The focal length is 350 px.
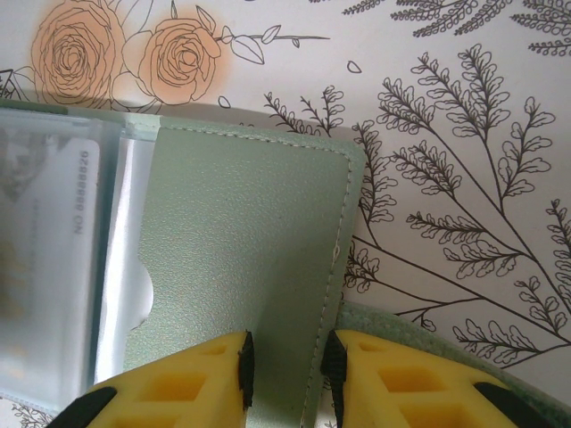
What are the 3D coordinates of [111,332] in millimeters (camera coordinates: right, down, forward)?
(-56, 37, 109)

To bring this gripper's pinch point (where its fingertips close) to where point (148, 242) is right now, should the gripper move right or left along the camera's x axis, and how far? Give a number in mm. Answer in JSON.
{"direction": "left", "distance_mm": 42}

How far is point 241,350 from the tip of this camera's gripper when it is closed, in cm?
2.0

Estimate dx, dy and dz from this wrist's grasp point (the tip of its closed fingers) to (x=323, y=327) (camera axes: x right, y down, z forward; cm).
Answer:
(0.8, -0.6, -0.2)

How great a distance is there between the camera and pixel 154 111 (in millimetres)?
108

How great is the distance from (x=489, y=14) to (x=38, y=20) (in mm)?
141

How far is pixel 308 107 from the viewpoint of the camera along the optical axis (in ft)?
0.308

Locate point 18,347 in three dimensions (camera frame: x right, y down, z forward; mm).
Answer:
(-92, 45, 117)

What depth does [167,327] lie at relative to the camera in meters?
0.102

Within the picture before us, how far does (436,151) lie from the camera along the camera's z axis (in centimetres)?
8.5

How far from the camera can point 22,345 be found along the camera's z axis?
0.382ft

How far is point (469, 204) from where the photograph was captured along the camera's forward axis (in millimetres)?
84

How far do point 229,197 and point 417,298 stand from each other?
5.5 centimetres

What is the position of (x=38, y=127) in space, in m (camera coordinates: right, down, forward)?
(-0.078, -0.027, 0.107)

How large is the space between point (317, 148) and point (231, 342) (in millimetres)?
52

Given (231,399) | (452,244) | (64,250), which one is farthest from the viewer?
(64,250)

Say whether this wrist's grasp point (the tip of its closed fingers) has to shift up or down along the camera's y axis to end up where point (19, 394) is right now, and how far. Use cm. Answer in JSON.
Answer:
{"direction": "down", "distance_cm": 2.8}

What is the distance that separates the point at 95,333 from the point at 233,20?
0.106 metres

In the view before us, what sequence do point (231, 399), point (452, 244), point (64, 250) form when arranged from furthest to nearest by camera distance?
point (64, 250)
point (452, 244)
point (231, 399)

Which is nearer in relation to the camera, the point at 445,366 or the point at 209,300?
the point at 445,366

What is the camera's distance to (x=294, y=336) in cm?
9.3

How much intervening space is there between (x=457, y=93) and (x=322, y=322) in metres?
0.066

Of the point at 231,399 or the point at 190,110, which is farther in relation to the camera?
the point at 190,110

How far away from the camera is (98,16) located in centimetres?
11.3

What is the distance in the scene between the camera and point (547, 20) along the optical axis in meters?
0.077

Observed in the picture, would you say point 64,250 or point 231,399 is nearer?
point 231,399
